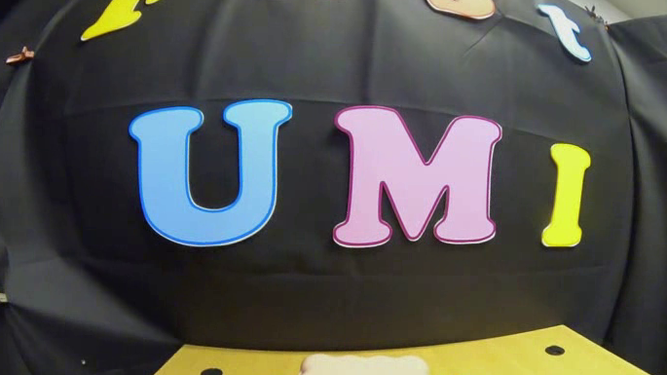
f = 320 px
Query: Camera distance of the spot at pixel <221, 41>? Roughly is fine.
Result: about 0.60 meters
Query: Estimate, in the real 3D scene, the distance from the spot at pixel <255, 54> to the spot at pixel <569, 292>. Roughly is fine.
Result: about 1.03 meters
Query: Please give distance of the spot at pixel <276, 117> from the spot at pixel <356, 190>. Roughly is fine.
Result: about 0.22 meters
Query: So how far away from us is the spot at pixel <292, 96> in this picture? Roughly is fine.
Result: about 0.59 meters
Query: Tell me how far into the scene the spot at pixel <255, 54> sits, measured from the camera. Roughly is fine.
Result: about 0.60 meters
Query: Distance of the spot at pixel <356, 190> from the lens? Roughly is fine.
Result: about 0.59 meters
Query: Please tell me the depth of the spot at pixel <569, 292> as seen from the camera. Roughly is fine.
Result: about 0.63 meters
